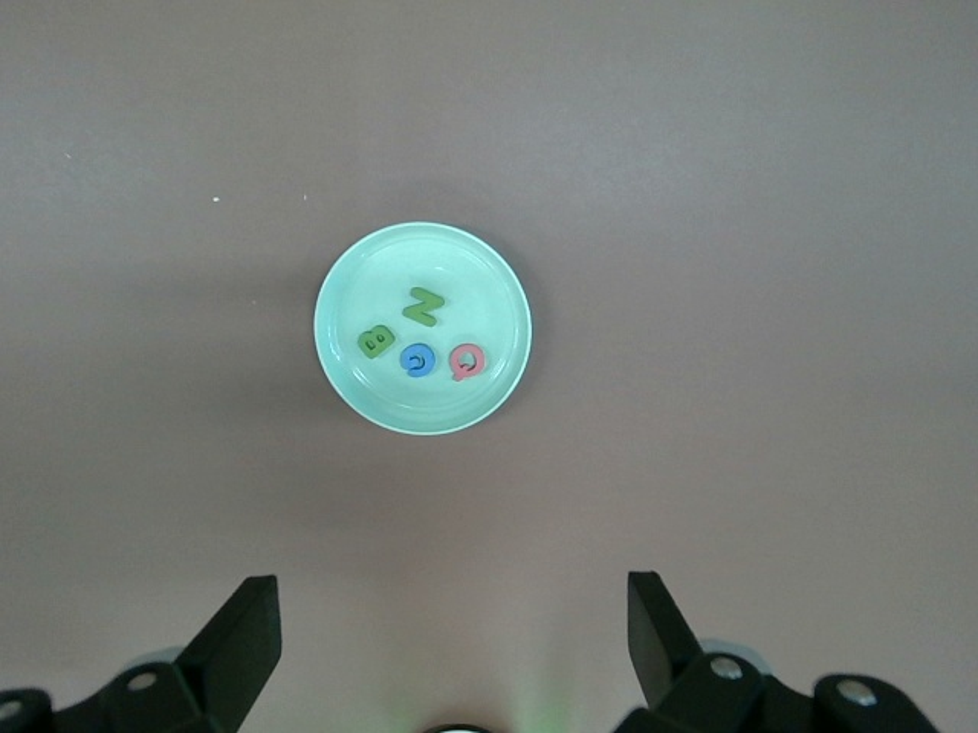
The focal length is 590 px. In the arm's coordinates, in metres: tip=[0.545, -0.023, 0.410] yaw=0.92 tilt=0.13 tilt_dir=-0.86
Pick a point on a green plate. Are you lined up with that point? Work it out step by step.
Green plate: at (422, 327)
Where the gripper would land: (488, 326)
Offset right in the picture ≈ -0.063 m
Offset up in the picture ≈ 0.000 m
Picture right, in the arm's axes = (cos(yaw), sin(yaw)) = (cos(0.92), sin(0.92)) = (0.606, 0.796)
Picture up, in the arm's axes = (-sin(yaw), cos(yaw)) = (-0.796, 0.606)
Move = offset right * picture right + offset up * picture up = -0.063 * (0.606, 0.796) + 0.000 * (-0.796, 0.606) = (-0.038, -0.050) m
Goal = tip + move = (0.545, -0.023) + (-0.038, -0.050) = (0.507, -0.073) m
Distance to move = sqrt((-0.038)^2 + (-0.050)^2) = 0.063 m
Lined up (within 0.02 m)? 0.063 >= 0.02, so no
